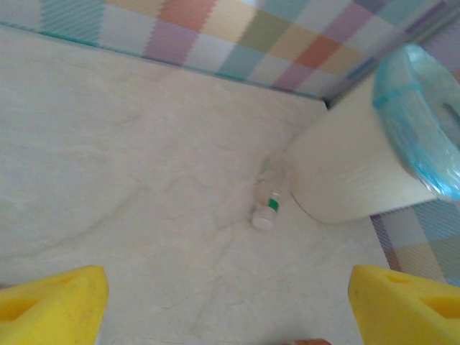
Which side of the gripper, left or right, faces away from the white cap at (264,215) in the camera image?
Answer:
Left.
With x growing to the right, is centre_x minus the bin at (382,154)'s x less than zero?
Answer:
Yes.
